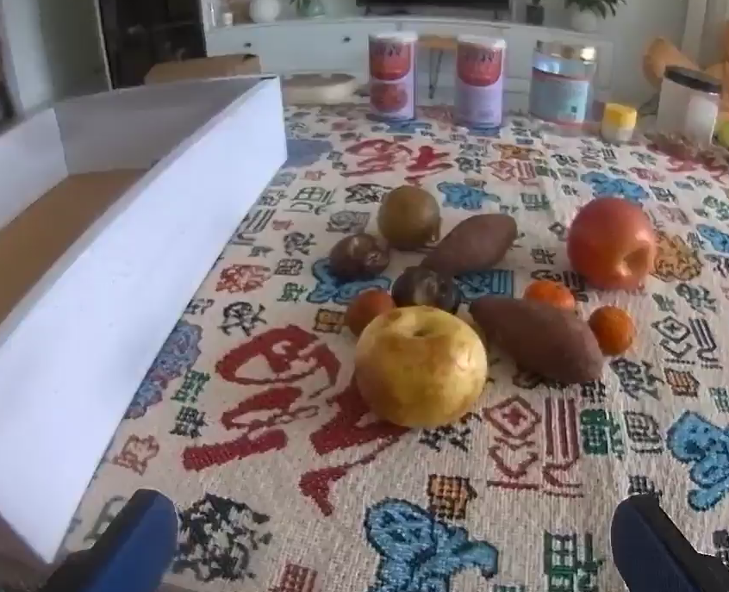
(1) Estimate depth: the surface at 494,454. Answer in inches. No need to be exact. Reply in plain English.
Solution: In this image, the depth of the surface at 494,454 is roughly 10 inches.
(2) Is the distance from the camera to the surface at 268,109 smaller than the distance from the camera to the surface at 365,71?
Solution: Yes.
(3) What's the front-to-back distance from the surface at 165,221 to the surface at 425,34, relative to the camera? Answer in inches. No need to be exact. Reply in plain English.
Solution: Behind the surface at 165,221, at a greater camera distance, sits the surface at 425,34, by 93 inches.
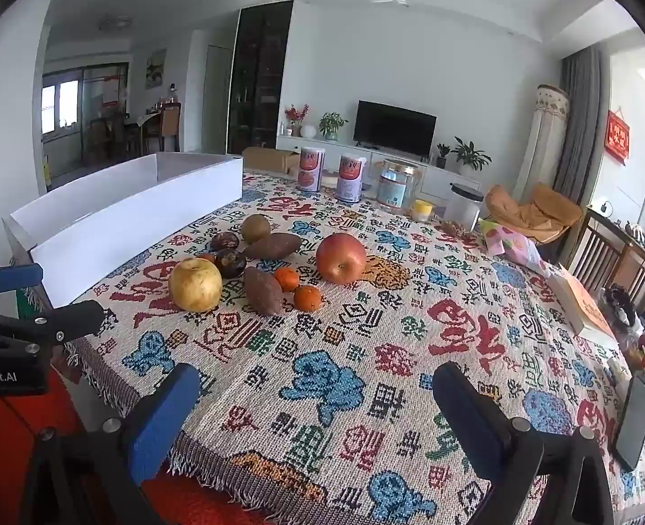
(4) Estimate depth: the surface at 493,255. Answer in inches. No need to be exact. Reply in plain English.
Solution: In this image, the depth of the surface at 493,255 is roughly 22 inches.
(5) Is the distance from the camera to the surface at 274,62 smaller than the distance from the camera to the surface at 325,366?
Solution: No.
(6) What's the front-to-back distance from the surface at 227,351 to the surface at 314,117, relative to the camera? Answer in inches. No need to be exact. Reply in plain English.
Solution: Behind the surface at 227,351, at a greater camera distance, sits the surface at 314,117, by 110 inches.
